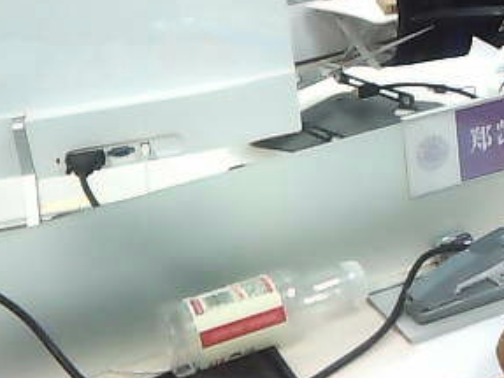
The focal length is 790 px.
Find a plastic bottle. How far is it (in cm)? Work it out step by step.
Location: (267, 310)
Edges: (171, 342), (364, 275)
Size in pixels = √((364 - 171)² + (342 - 275)²) = 204 px
True size ≈ 19.8 cm
Distance = focal length · true size / size in pixels = 790 · 19.8 / 204 = 76.7 cm
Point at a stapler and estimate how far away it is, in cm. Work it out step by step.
Location: (478, 276)
Edges: (459, 253), (477, 306)
Size in pixels = √((477 - 459)² + (306 - 253)²) = 56 px
True size ≈ 5.2 cm
Distance = focal length · true size / size in pixels = 790 · 5.2 / 56 = 73.4 cm
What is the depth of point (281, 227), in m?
0.786
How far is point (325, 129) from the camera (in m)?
1.099
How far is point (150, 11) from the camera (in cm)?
86.1
